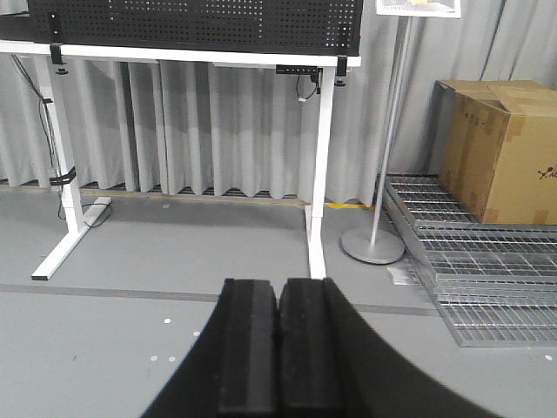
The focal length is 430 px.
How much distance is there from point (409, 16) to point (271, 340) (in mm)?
1591

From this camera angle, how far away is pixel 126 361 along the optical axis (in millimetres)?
1283

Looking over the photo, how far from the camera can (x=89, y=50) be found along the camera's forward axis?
130.4cm

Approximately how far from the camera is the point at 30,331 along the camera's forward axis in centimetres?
137.9

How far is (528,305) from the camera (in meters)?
1.549

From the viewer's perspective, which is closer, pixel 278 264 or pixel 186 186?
pixel 278 264

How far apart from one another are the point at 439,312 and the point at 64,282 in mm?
1359

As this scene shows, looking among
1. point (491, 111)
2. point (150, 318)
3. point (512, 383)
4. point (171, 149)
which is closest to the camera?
point (512, 383)

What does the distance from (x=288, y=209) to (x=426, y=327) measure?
97.2cm

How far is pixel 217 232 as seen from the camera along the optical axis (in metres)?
1.982

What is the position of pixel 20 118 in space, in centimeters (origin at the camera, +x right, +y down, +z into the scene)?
(-128.3, -38.5, 217.6)

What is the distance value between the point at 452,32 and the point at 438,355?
1.482 metres

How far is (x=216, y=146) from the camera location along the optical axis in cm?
214.2

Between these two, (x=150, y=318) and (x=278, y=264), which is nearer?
(x=150, y=318)

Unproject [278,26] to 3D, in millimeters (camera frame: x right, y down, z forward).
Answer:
(5, -508, 1300)

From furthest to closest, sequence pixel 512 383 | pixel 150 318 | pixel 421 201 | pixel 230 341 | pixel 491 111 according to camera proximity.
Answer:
pixel 421 201, pixel 491 111, pixel 150 318, pixel 512 383, pixel 230 341

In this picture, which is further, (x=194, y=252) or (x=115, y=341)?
(x=194, y=252)

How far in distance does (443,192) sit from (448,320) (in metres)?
0.730

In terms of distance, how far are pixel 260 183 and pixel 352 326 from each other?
7.225 feet

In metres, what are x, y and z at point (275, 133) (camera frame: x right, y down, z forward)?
(-0.010, -0.307, 2.132)

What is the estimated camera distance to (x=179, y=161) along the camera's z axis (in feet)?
7.268

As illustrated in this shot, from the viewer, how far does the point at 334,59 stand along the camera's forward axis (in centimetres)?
130.8

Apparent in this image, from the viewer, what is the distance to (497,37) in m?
2.064
